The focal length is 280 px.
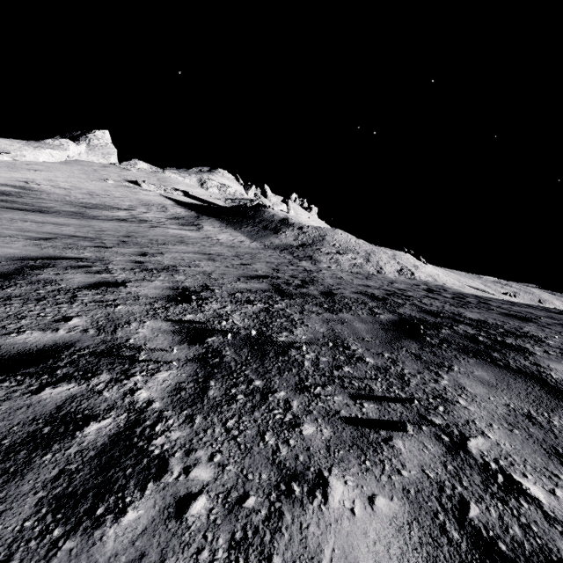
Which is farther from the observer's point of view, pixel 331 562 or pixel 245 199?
pixel 245 199

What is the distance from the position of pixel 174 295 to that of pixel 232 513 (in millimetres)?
3282

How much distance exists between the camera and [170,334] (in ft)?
8.43

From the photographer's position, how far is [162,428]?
1399 millimetres

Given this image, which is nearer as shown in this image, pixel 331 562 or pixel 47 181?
pixel 331 562

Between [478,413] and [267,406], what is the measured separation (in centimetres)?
136

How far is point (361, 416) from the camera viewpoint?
1.66 meters

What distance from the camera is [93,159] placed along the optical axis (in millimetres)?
41219

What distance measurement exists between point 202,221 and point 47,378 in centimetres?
2376

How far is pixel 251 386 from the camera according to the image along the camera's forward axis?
1.89 metres

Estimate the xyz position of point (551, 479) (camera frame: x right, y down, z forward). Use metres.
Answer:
(1.32, 0.97, 1.38)

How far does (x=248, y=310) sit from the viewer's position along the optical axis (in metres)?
3.83

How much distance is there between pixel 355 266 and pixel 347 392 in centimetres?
1545

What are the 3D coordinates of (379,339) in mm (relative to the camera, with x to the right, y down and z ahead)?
(1116, 656, 3203)

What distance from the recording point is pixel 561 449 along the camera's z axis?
1.61m

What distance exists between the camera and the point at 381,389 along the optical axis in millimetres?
2020

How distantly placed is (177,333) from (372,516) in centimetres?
208

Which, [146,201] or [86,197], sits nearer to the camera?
[86,197]

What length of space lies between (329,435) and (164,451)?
2.64 feet

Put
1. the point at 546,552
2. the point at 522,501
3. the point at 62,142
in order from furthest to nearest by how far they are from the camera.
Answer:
the point at 62,142 > the point at 522,501 > the point at 546,552

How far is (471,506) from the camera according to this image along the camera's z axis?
3.83 feet

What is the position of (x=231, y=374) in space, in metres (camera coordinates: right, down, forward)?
(-0.36, 0.67, 2.03)

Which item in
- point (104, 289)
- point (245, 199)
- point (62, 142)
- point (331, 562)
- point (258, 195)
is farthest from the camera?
point (245, 199)
